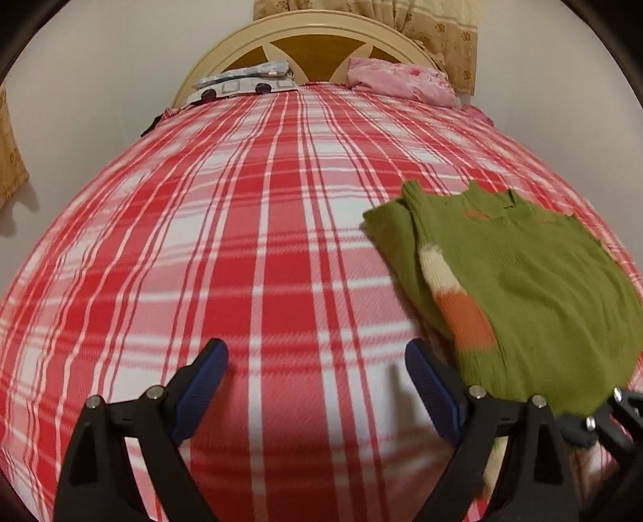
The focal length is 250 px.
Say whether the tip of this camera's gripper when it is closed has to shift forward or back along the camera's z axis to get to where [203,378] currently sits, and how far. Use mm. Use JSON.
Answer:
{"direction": "back", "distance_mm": 46}

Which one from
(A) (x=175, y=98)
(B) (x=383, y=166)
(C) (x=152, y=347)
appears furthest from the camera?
(A) (x=175, y=98)

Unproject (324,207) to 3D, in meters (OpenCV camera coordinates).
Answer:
(0.008, -0.058, 0.211)

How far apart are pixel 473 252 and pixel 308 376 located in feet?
0.488

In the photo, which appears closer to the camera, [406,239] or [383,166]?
[406,239]

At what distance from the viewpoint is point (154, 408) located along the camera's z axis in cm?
5.8

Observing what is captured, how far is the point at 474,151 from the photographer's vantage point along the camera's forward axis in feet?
1.191

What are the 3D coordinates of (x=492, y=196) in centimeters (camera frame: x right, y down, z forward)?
(22.2, -9.7, 23.8)

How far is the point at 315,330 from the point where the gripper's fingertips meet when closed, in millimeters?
6

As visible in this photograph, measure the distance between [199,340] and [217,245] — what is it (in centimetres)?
8.1

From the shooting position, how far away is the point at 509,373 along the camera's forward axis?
0.280 feet

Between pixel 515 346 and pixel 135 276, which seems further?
pixel 135 276

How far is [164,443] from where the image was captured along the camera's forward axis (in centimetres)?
4.5

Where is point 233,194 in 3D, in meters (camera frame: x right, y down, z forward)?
(-0.082, -0.080, 0.230)

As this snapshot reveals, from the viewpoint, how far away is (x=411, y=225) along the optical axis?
0.497 feet

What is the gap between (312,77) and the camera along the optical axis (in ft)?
3.340

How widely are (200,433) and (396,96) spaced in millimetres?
1170

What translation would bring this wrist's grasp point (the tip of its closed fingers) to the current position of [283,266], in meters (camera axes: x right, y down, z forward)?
(-0.021, -0.040, 0.036)

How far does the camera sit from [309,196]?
222 mm

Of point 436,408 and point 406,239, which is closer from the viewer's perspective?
point 436,408

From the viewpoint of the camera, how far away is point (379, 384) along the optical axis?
0.114 meters

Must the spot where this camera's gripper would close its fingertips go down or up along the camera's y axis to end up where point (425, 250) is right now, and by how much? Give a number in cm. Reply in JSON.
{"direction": "up", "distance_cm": 4.9}

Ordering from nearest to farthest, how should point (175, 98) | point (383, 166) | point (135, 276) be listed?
point (135, 276)
point (383, 166)
point (175, 98)

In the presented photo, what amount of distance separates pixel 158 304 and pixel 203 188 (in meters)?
0.154

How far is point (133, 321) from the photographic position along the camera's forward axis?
136 mm

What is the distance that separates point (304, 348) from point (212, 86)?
1.201m

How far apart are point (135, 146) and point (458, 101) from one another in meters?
1.746
